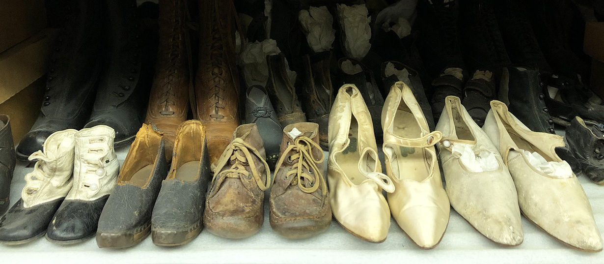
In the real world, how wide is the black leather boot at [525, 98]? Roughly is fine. Approx. 56 mm
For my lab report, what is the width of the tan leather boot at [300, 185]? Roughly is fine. Approx. 60 mm
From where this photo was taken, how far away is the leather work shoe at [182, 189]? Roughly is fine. Approx. 557 mm
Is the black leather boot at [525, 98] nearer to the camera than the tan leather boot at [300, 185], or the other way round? The tan leather boot
